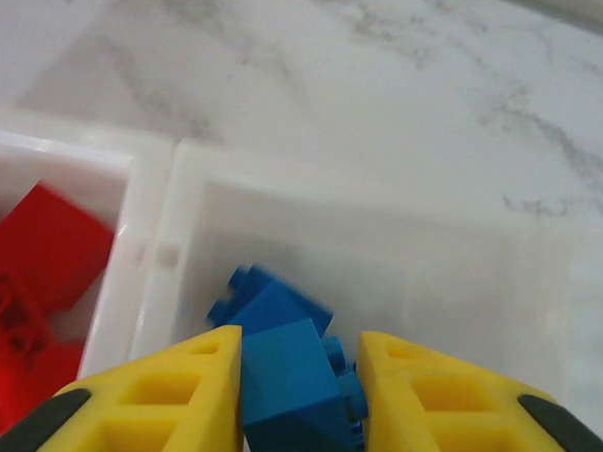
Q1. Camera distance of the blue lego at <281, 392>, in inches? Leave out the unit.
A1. 3

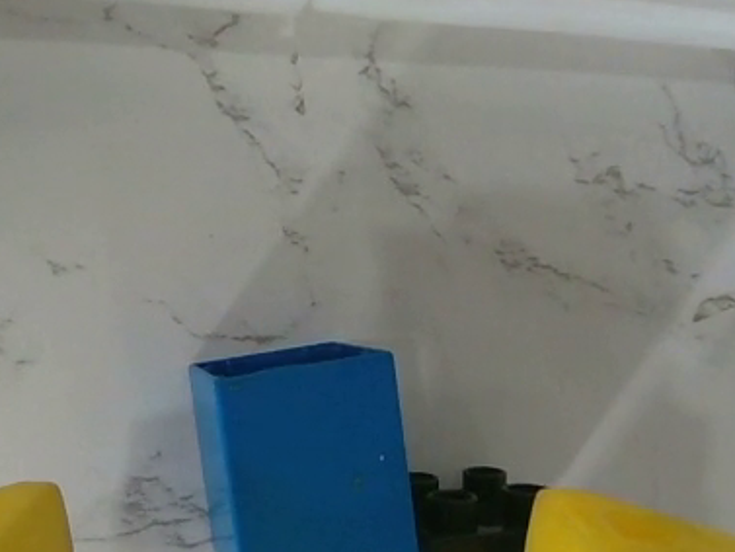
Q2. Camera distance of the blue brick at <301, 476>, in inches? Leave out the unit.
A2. 5

